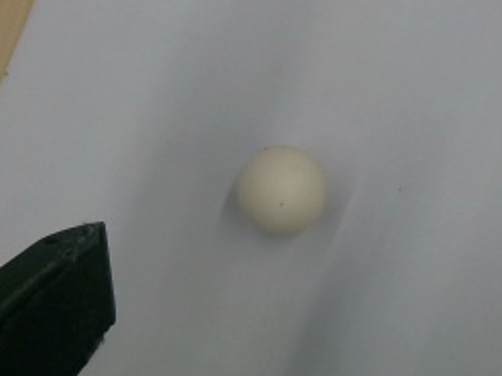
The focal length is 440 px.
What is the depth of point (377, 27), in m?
0.226
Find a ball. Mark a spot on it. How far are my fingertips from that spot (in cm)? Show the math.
Where the fingertips would meet: at (326, 238), depth ~ 11.4 cm
Ball: at (281, 190), depth ~ 18.6 cm
Ahead = object depth - fingertip depth = 18.6 - 11.4 = 7.2 cm
Right of the fingertips ~ -1.3 cm
Down from the fingertips ~ -1.6 cm
Straight-line distance = sqrt(ahead**2 + right**2 + down**2) = sqrt(7.2**2 + (-1.3)**2 + (-1.6)**2) = 7.5 cm
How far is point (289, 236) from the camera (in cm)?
22.0
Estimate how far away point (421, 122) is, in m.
0.214
